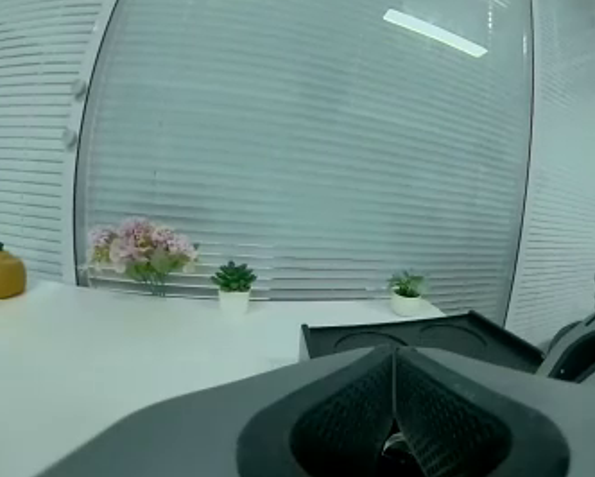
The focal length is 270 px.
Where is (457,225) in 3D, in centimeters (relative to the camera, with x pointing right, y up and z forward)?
(38.3, 2.9, 57.3)

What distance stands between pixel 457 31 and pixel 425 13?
10.0 centimetres

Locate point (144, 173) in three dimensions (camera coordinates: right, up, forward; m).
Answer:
(-0.297, 0.118, 0.510)

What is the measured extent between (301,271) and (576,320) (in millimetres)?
1111

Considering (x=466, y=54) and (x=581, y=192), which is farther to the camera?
(x=581, y=192)

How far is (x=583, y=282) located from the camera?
65.7cm

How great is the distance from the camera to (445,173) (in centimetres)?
54.8

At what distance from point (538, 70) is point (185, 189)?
1.00m

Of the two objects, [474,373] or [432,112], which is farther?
[432,112]

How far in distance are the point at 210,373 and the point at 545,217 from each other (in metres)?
0.92

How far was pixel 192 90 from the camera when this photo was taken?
0.49 metres

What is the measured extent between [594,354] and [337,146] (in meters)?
0.52

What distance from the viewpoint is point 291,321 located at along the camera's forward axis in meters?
0.48

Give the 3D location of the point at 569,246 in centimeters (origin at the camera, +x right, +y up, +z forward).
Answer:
(90.5, -4.7, 61.7)

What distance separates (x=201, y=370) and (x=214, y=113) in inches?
16.86

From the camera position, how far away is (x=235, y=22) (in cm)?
46.7

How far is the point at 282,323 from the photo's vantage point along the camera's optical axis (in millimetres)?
470

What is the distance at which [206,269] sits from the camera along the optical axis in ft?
1.80

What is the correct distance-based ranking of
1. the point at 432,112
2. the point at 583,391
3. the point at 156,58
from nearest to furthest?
the point at 583,391 < the point at 156,58 < the point at 432,112

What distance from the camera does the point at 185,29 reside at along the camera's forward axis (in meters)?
0.46

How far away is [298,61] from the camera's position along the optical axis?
0.49 meters

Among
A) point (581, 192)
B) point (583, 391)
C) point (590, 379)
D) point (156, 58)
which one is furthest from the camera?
point (581, 192)

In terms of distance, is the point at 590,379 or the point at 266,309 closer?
the point at 590,379
